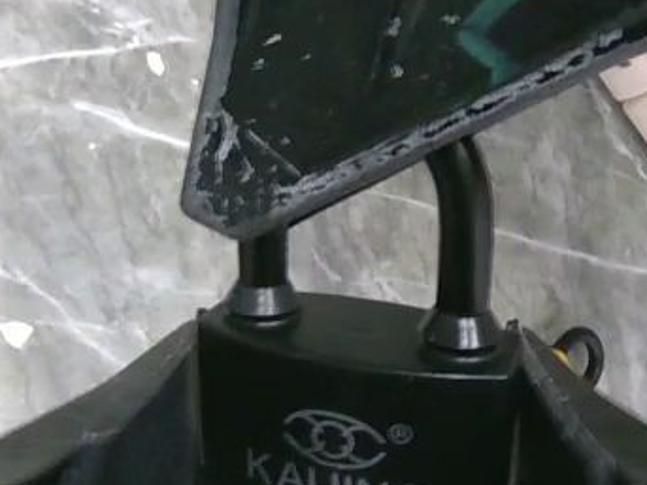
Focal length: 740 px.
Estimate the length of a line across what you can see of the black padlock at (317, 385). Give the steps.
True size ≈ 5.3 cm
Endpoints: (200, 385), (519, 385)
Size in pixels = 519 − 200 = 319 px
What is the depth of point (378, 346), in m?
0.115
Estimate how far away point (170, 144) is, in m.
0.273
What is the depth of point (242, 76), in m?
0.102
